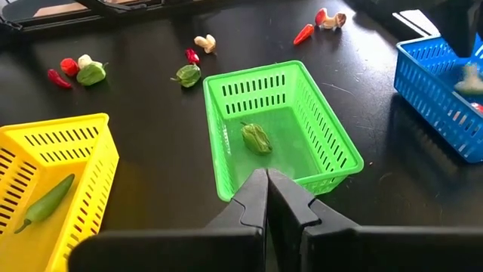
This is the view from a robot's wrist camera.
object width the green chilli (inches) ... 0.7
estimated 3D distance, the green basket at x=283, y=128 to the green chilli at x=45, y=202 (inches) ... 10.1
the green basket z distance from camera (inches) ... 11.5
distance from camera to the green chilli (inches) ... 9.3
